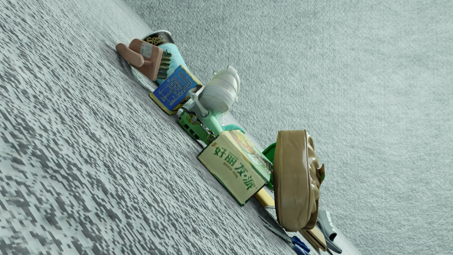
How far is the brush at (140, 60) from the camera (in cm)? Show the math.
Edge pixels: (118, 43), (165, 78)
Actual size across the view ≈ 11.7 cm
Size in pixels = √((165 − 118)² + (78 − 43)²) = 59 px
Focal length ≈ 320 px
Distance from the camera = focal length × actual size / size in pixels = 320 × 11.7 / 59 = 63.5 cm
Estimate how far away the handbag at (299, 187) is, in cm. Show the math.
Edge pixels: (296, 130), (296, 231)
Actual size across the view ≈ 20.6 cm
Size in pixels = 231 − 130 = 101 px
Distance from the camera = focal length × actual size / size in pixels = 320 × 20.6 / 101 = 65.3 cm
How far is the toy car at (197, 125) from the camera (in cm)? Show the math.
Edge pixels: (181, 112), (210, 142)
Actual size across the view ≈ 8.2 cm
Size in pixels = √((210 − 181)² + (142 − 112)²) = 42 px
Distance from the camera = focal length × actual size / size in pixels = 320 × 8.2 / 42 = 62.5 cm
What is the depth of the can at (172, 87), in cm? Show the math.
Edge pixels: (159, 107), (192, 74)
Actual size across the view ≈ 9.2 cm
Size in pixels = √((192 − 159)² + (107 − 74)²) = 47 px
Distance from the camera = focal length × actual size / size in pixels = 320 × 9.2 / 47 = 62.6 cm
